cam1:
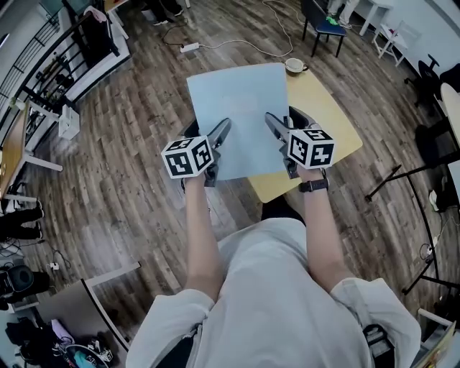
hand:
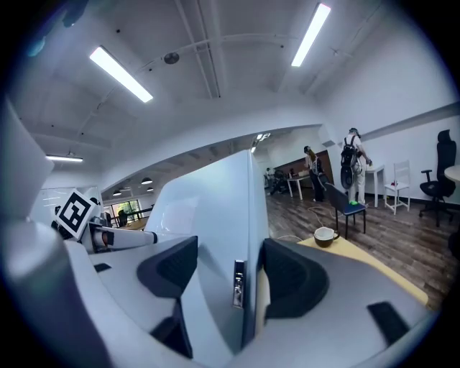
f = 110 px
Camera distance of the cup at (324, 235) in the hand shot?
Approx. 41 cm.
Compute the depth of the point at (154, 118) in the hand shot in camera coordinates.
Approx. 254 cm.
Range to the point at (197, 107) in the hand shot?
Approx. 252 cm.
